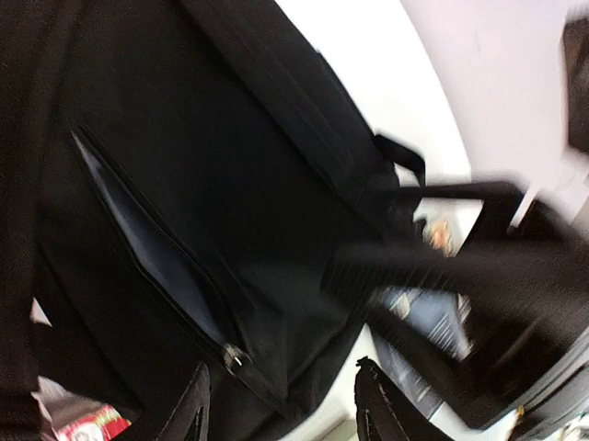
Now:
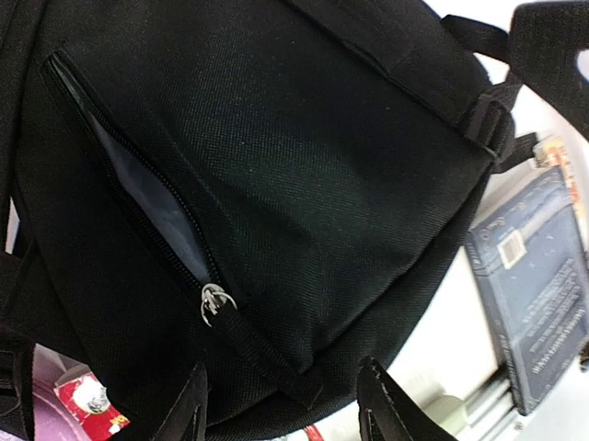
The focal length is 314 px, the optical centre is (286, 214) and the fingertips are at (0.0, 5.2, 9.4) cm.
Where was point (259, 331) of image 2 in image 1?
[262, 374]
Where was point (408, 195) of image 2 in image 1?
[340, 283]
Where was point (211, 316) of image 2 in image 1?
[234, 367]
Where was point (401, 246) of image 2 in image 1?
[334, 318]
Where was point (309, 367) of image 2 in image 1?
[287, 395]
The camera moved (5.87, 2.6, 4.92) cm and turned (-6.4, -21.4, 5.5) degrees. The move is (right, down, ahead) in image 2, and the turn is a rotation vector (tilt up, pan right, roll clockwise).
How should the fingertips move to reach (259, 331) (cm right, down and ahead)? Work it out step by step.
In image 1: (262, 374)
Lens distortion: noticeable, but triangulation still works here
With the camera's turn undone = (262, 374) rotated by (6.4, 21.4, -5.5) degrees = (395, 334)
Disparity in x = 395 − 259 = 136 px
Pixels from centre = 395 − 286 = 109 px
Depth = (focal length × move right − pixels from centre × move ahead) ÷ disparity = (314 × 5.87 − 109 × 4.92) ÷ 136 = (1843.18 − 536.28) ÷ 136 = 1306.9 ÷ 136 = 9.6 cm
Right of the camera ≈ -0.9 cm
Down from the camera ≈ 3.7 cm
Offset = (right, down, depth) − fingertips = (-0.9, 3.7, 9.6) − (0.0, 5.2, 9.4) = (-0.9, -1.5, 0.2) cm
Between the fingers? maybe
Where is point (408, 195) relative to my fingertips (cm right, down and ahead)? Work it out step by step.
In image 1: (340, 283)
Lens distortion: small
With the camera's turn undone = (340, 283) rotated by (6.4, 21.4, -5.5) degrees = (479, 242)
Disparity in x = 479 − 408 = 71 px
Pixels from centre = 479 − 286 = 193 px
Depth = (focal length × move right − pixels from centre × move ahead) ÷ disparity = (314 × 5.87 − 193 × 4.92) ÷ 71 = (1843.18 − 949.56) ÷ 71 = 893.62 ÷ 71 = 12.6 cm
Right of the camera ≈ 5.1 cm
Down from the camera ≈ -0.8 cm
Offset = (right, down, depth) − fingertips = (5.1, -0.8, 12.6) − (0.0, 5.2, 9.4) = (5.1, -6.0, 3.2) cm
Between the fingers? no
